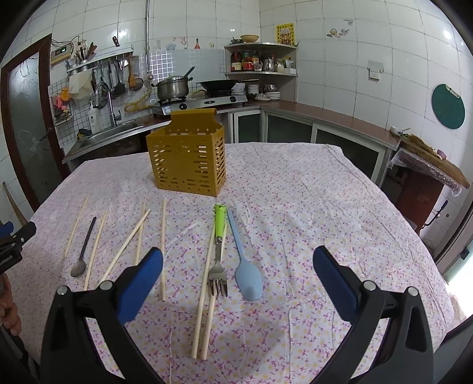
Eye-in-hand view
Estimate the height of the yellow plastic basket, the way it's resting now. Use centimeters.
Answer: approximately 14.9 centimetres
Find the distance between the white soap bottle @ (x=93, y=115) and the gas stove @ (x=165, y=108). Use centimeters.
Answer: approximately 69.9 centimetres
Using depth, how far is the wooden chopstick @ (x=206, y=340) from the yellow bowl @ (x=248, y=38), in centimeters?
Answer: approximately 203.0 centimetres
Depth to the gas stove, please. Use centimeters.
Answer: approximately 103.9 centimetres
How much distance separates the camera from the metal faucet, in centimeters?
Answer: approximately 111.1 centimetres
